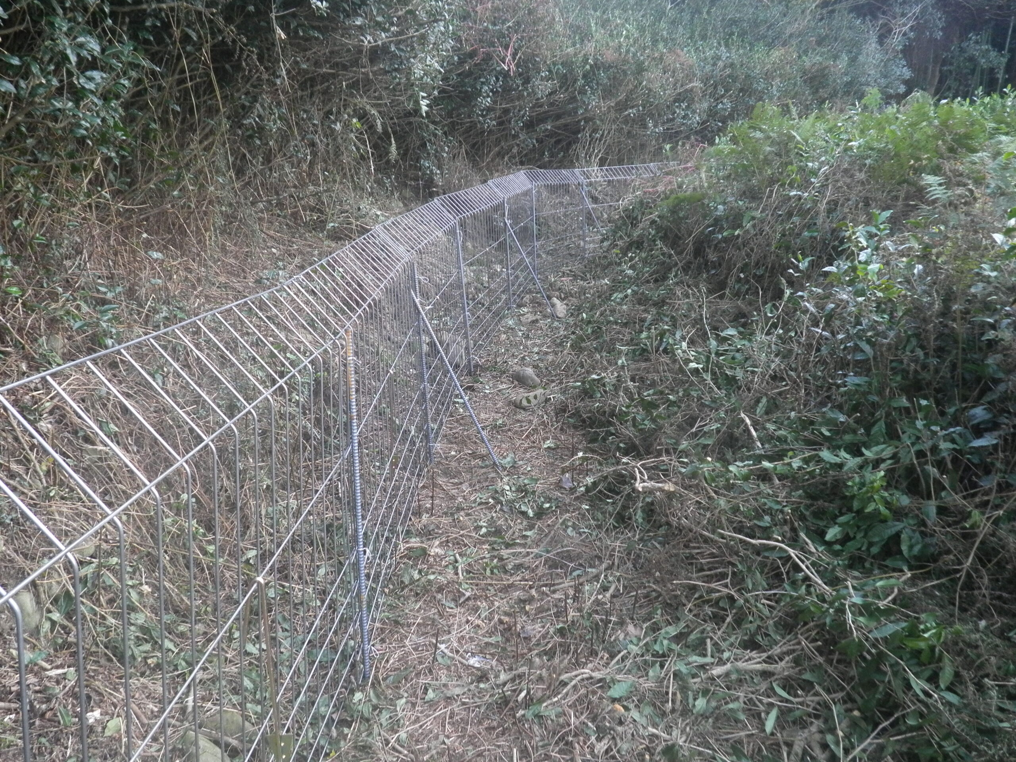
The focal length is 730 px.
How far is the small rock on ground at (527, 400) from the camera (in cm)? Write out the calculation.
Endpoints: (513, 404), (547, 393)
True size ≈ 26.9 cm
Apparent size = √((547 − 513)² + (404 − 393)²) = 36 px
Distance = focal length × true size ÷ apparent size = 730 × 26.9 ÷ 36 = 545.5 cm
